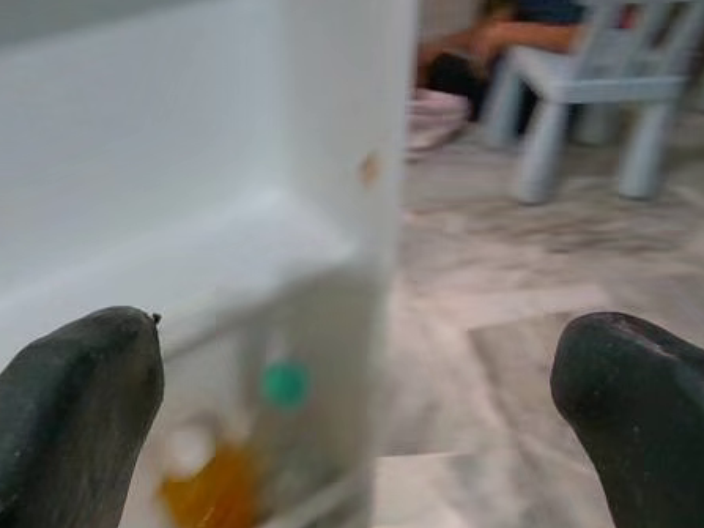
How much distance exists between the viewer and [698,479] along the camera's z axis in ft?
0.240

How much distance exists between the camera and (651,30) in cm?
127.1

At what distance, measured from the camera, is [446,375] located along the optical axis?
1.085m

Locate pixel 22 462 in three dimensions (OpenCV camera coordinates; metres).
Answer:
(-0.031, 0.019, 0.057)

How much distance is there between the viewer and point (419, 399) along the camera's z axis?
1.046m

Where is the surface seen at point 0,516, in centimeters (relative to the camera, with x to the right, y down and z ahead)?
(-3.1, 2.2, 5.4)

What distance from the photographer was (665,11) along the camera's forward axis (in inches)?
49.88

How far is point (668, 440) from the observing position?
0.257ft

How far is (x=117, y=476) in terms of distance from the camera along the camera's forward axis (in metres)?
0.084

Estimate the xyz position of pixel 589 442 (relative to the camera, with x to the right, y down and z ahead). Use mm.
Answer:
(35, 27, 95)

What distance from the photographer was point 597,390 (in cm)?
9.1

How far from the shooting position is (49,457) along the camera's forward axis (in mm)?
60
